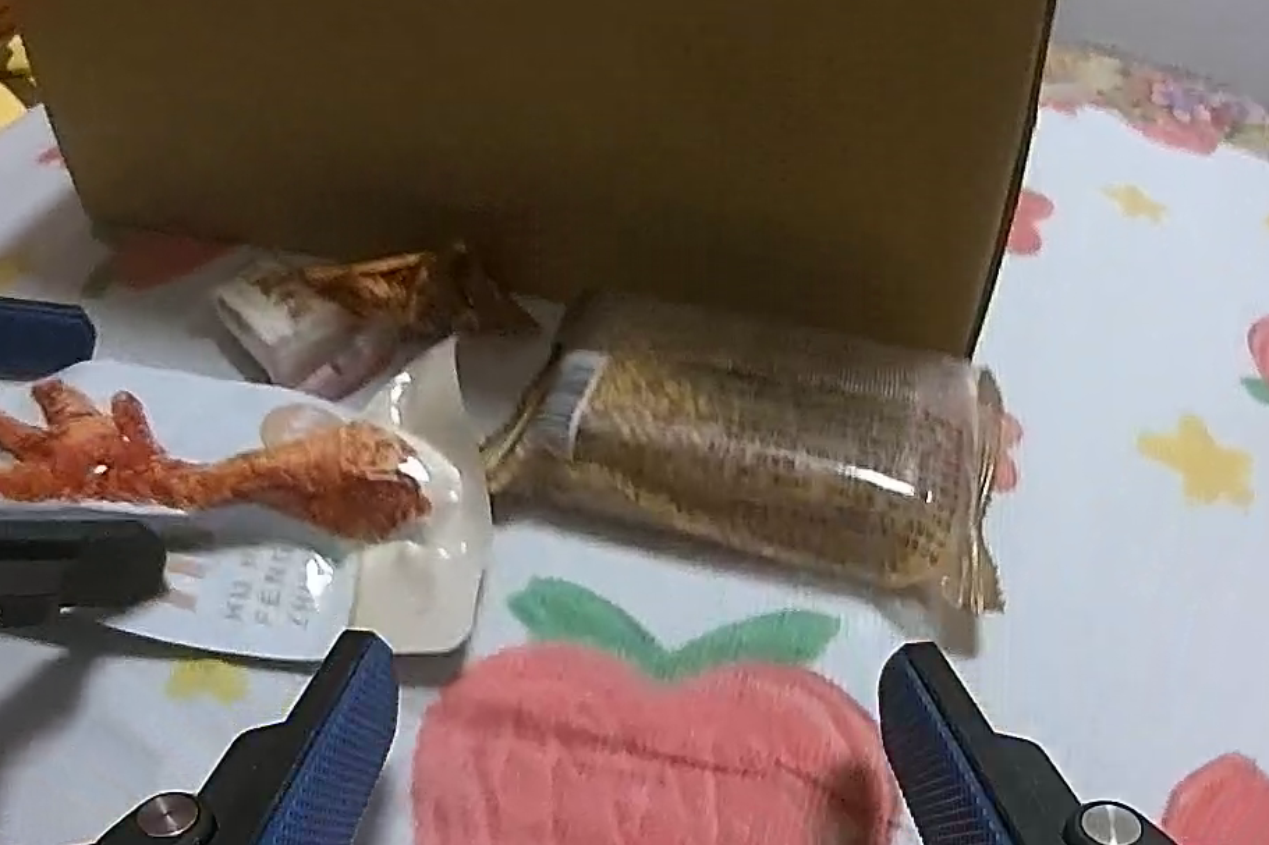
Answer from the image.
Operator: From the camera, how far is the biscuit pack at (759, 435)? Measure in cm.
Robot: It's 15.5 cm away.
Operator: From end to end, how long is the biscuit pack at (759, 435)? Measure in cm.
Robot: Roughly 9.1 cm.
